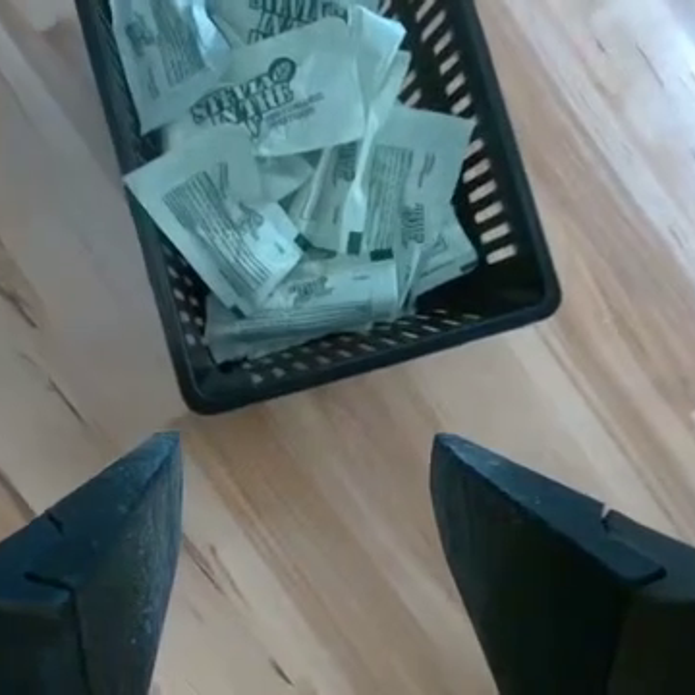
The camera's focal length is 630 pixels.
Is the black gridded bin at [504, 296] left or right of the gripper, and by how much? Reply in plain English.
Approximately 6 centimetres right.

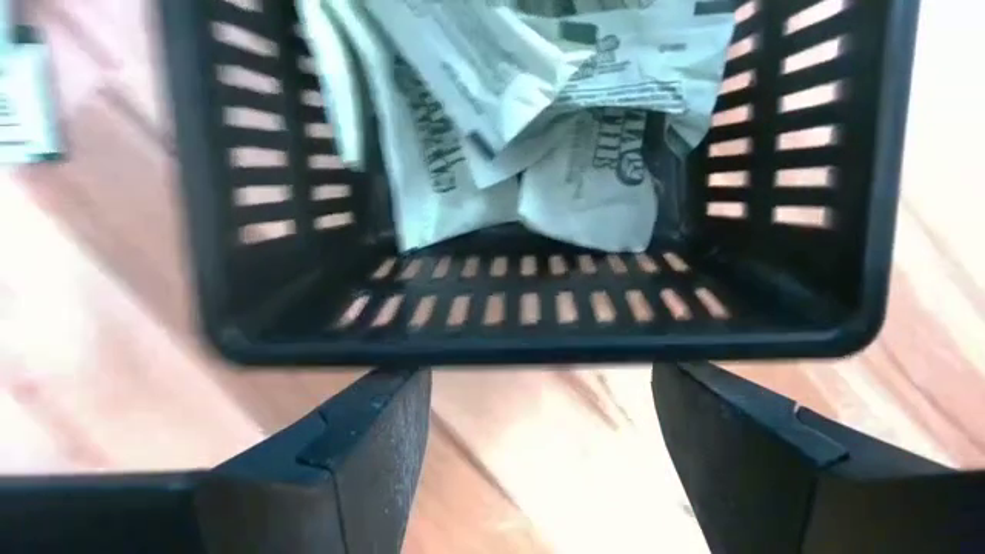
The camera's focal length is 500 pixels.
Is the black gridded tray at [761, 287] left or right of the gripper, and by how much? Reply in plain English.
Approximately 4 centimetres right.

